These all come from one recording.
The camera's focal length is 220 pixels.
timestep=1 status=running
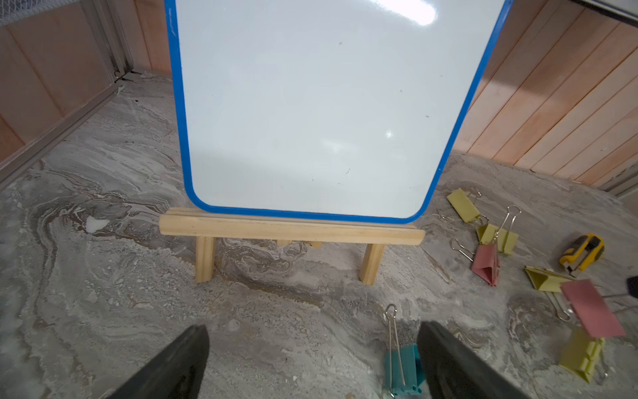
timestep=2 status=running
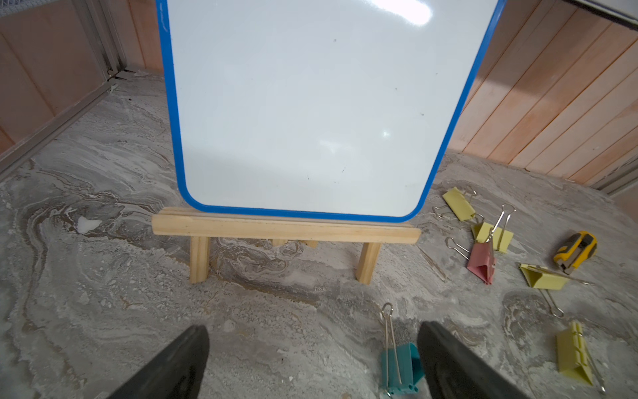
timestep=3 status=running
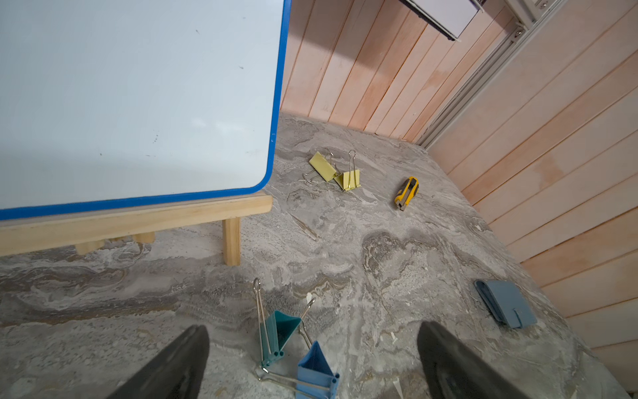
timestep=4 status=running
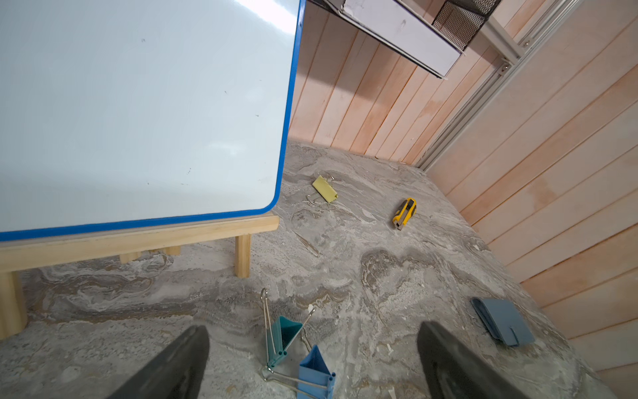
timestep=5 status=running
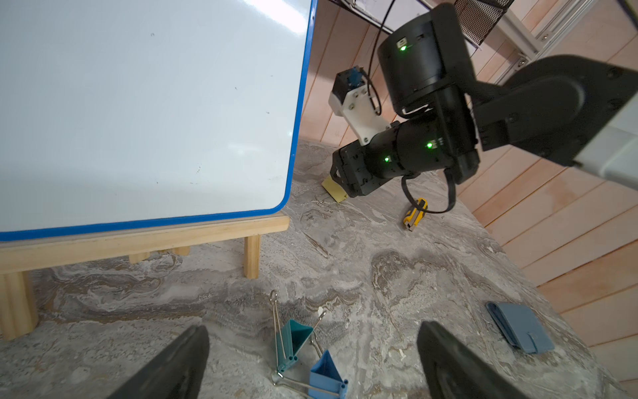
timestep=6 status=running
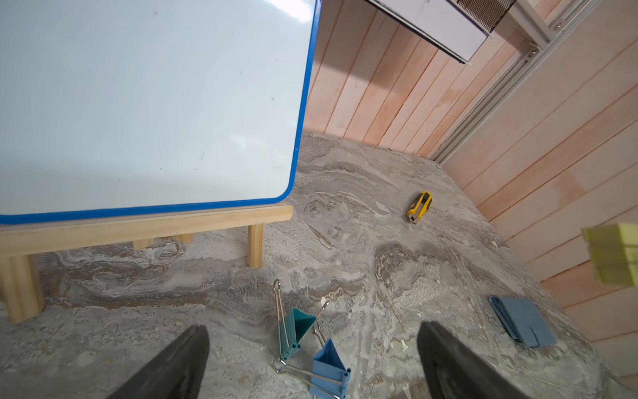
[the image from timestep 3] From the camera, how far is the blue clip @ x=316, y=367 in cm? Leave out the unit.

18.5

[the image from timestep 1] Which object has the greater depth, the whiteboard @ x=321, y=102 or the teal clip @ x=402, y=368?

teal clip

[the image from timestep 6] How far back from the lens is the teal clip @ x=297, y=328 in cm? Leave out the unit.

20.9

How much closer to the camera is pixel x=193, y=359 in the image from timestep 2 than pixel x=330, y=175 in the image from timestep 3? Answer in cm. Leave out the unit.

30.2

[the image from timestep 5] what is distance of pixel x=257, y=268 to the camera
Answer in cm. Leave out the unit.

25.5

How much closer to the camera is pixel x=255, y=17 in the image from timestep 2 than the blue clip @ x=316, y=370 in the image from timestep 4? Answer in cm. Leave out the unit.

7.9

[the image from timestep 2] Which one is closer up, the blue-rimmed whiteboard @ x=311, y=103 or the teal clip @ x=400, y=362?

blue-rimmed whiteboard

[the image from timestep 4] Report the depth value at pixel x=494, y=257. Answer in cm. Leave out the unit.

61.4

